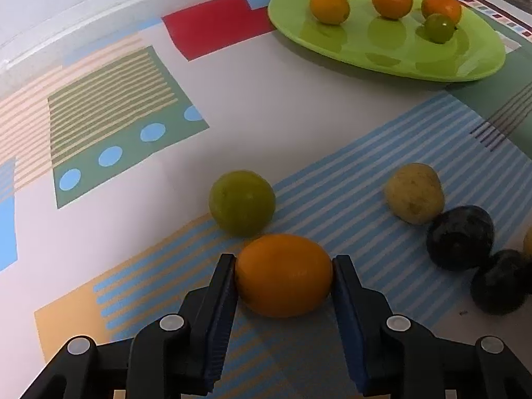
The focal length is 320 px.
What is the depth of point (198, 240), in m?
0.138
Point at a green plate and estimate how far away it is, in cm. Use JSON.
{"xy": [392, 59], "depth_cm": 21.2}
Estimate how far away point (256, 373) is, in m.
0.103
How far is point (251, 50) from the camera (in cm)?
23.3
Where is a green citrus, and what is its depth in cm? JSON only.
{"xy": [243, 202], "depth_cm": 12.6}
